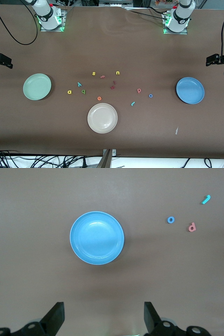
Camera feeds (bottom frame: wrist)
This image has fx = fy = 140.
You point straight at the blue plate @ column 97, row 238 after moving 4.9 centimeters left and 8.9 centimeters up.
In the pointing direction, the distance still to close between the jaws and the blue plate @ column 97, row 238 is 35.9 centimeters.
